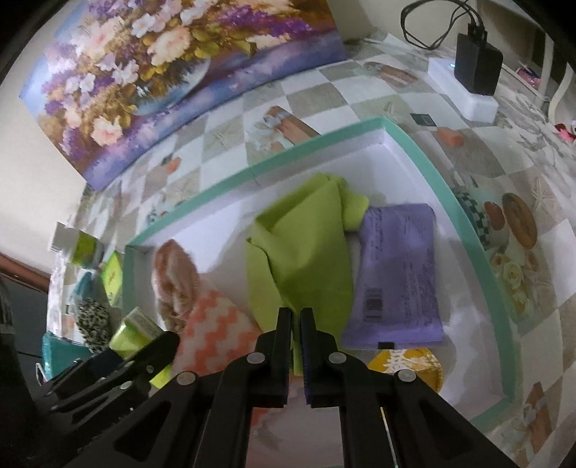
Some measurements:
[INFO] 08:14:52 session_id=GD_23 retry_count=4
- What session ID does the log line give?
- The session ID is GD_23.
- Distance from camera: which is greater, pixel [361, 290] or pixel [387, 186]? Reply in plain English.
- Ranking pixel [361, 290] and pixel [387, 186] by depth, the farther comes out as pixel [387, 186].
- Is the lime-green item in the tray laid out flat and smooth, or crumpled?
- Crumpled
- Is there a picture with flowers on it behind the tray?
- Yes, a colourful floral picture is behind the tray.
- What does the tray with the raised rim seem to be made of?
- It seems to be made of plastic.
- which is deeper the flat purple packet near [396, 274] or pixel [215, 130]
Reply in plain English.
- Depth comparison of the flat purple packet near [396, 274] and pixel [215, 130]: the farther is pixel [215, 130].
